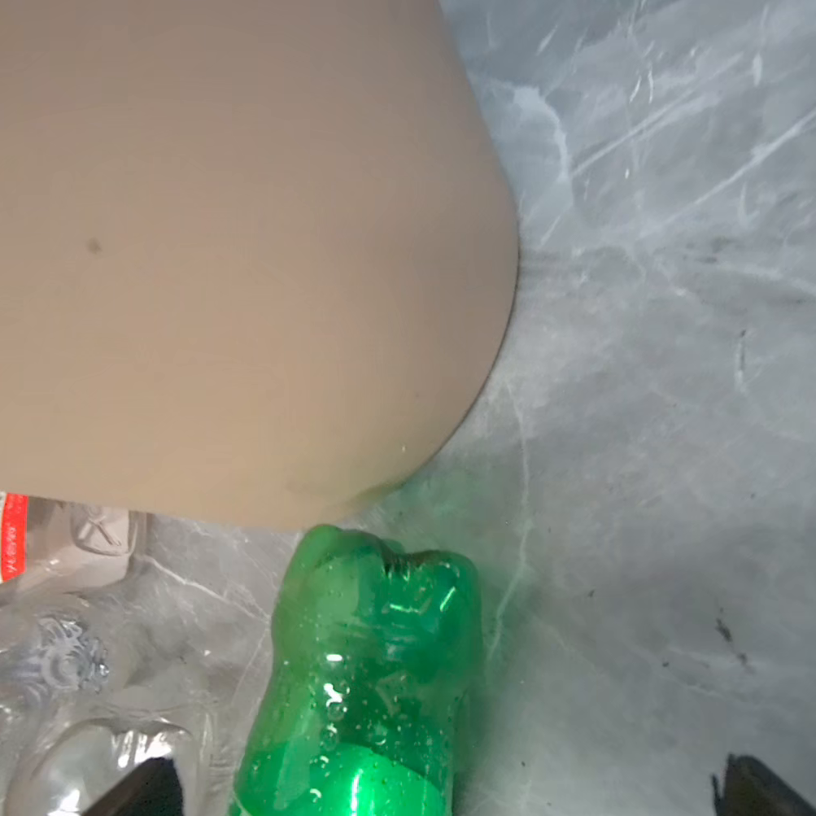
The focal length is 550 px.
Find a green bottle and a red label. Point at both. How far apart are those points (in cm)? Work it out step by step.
Green bottle: at (338, 814), depth ≈ 13.0 cm
Red label: at (13, 530), depth ≈ 23.3 cm
Gap across the image ≈ 16.7 cm
Depth gap = 23.3 - 13.0 = 10.3 cm
Total distance = sqrt(gap across the image^2 + depth gap^2) = sqrt(16.7^2 + 10.3^2) = 19.6 cm
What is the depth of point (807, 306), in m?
0.161
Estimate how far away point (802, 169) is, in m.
0.170
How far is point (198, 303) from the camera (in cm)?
10.4
